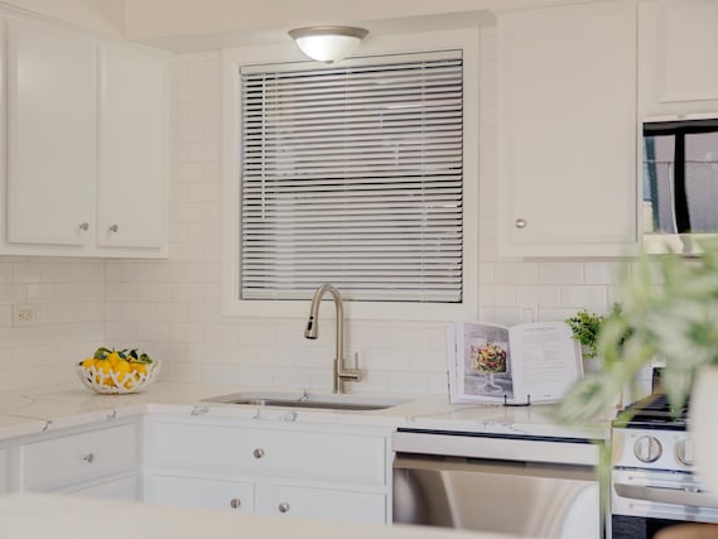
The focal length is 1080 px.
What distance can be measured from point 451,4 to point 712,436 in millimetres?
2873

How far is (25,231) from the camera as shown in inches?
150

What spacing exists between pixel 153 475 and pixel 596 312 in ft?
5.60

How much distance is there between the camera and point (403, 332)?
421 cm

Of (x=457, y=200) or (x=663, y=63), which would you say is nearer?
(x=663, y=63)

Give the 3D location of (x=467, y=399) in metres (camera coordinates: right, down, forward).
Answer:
(0.38, 0.46, 3.80)

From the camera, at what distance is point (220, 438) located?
378 centimetres

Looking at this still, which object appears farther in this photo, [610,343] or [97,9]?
[97,9]

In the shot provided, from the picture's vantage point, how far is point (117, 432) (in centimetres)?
377

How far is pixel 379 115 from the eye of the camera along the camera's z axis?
4308 millimetres

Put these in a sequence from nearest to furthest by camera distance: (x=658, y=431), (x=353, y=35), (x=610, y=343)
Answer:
(x=610, y=343), (x=658, y=431), (x=353, y=35)

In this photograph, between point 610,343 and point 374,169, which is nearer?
point 610,343

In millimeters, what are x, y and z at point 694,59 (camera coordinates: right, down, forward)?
(1082, -675, 3481)

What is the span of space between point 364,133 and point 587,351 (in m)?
1.24

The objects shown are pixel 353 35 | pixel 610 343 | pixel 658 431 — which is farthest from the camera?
pixel 353 35

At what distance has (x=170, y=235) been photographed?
4.61m

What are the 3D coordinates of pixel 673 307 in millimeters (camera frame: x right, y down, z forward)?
(342, 41, 1175)

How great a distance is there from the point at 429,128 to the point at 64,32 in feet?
4.65

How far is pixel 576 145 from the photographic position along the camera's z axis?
11.9 ft

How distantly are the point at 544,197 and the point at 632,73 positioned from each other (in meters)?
0.50

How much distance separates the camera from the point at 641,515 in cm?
312

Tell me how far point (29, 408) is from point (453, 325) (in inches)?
58.9

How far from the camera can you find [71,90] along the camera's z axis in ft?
13.1
